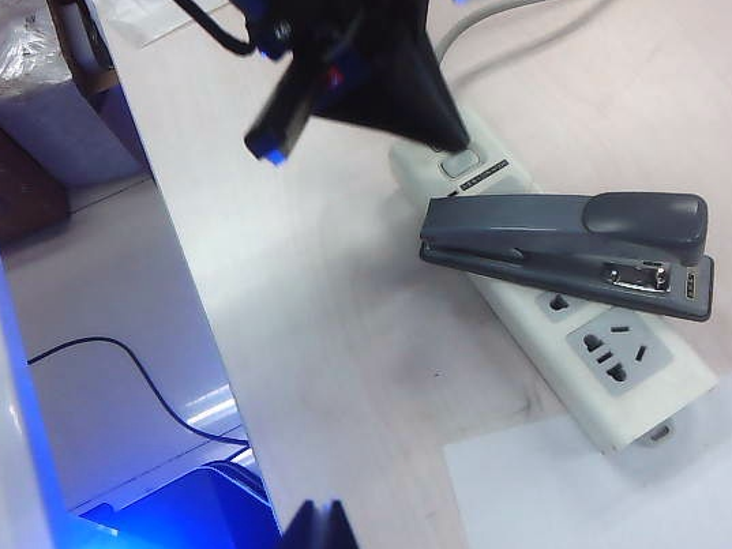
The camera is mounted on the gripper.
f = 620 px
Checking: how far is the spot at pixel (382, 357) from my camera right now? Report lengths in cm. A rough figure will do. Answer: Approx. 33cm
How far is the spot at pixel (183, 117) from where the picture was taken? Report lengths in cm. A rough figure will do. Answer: Approx. 43cm
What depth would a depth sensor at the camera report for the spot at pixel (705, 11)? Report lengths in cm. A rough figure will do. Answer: Approx. 40cm
